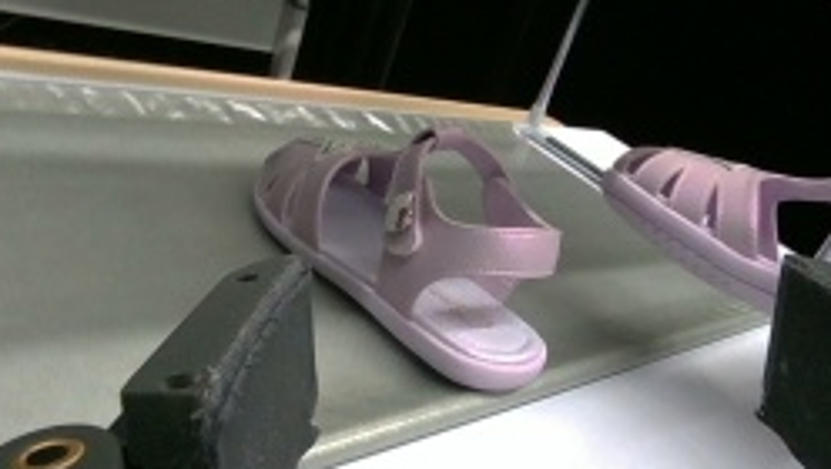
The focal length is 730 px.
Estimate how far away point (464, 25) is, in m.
1.84
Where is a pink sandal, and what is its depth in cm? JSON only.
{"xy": [698, 202], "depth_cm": 29.2}
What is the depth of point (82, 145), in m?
0.33
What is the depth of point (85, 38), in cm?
175.2
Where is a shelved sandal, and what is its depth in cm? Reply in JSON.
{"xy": [427, 266], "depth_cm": 26.3}
